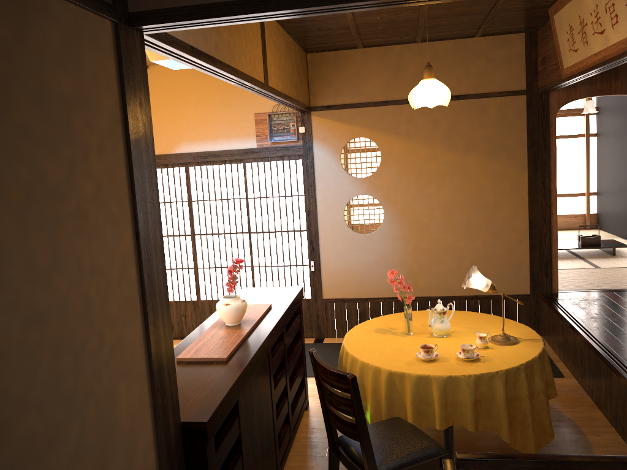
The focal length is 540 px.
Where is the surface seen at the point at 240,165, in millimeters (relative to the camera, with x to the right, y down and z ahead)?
(-1063, -1010, 7888)

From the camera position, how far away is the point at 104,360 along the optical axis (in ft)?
5.40

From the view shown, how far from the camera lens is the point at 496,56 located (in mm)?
5275

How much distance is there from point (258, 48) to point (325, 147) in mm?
2142

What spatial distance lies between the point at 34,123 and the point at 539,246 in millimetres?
5097

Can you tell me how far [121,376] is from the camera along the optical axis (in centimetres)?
174

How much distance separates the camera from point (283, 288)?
4.22 meters

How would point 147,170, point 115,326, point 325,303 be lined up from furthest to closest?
point 325,303, point 147,170, point 115,326

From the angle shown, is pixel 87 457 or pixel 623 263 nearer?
pixel 87 457

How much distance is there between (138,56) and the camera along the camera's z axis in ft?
6.21

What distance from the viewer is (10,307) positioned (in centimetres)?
126

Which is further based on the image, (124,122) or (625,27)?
(625,27)

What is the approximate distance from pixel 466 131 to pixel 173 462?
4.37m

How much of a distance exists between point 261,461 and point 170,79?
4.25 meters

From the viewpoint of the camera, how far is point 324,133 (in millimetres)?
5646

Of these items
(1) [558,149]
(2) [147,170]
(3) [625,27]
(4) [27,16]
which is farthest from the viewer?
(1) [558,149]

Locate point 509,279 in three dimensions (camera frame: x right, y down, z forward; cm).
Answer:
(201, 46, 558)

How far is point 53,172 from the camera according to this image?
4.69 feet

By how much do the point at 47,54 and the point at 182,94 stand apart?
457cm

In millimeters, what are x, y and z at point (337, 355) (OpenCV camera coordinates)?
(237, 1191, 5432)

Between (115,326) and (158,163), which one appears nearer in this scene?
(115,326)

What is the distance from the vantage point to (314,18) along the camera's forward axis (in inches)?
165

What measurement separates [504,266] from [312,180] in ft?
7.08
